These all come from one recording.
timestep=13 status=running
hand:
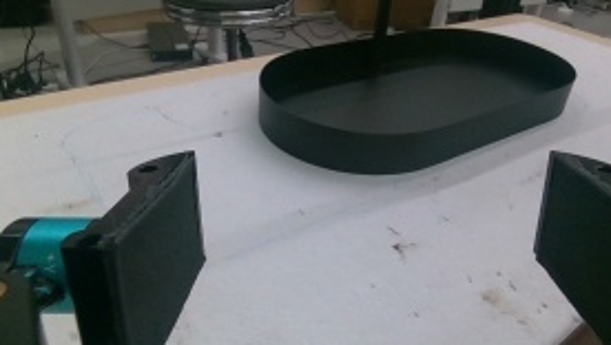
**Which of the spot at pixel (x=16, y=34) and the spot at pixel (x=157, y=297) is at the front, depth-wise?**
spot at pixel (x=157, y=297)

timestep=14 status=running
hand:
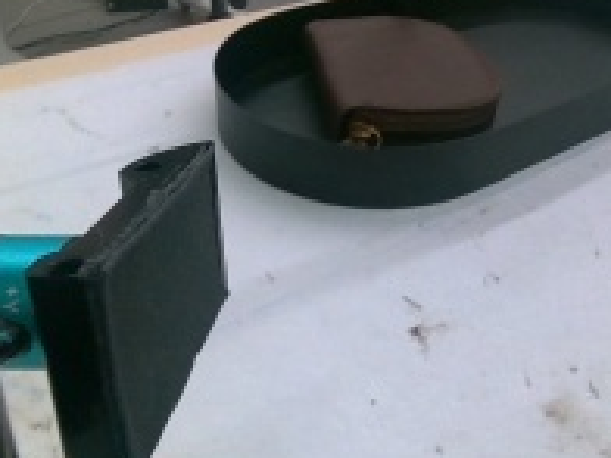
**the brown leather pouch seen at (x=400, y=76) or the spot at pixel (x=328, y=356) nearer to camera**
spot at pixel (x=328, y=356)

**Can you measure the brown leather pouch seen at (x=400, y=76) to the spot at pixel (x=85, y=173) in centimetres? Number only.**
14.4

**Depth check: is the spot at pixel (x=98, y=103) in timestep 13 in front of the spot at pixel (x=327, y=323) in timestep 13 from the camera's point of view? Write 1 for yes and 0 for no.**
0

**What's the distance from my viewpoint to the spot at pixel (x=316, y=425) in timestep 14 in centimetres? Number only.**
19.8

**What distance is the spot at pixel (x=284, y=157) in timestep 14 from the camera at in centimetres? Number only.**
27.6

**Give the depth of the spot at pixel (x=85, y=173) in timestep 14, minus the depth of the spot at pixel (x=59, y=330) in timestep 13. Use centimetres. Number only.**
10.9

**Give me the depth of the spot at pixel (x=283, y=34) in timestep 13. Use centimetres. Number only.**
252.2

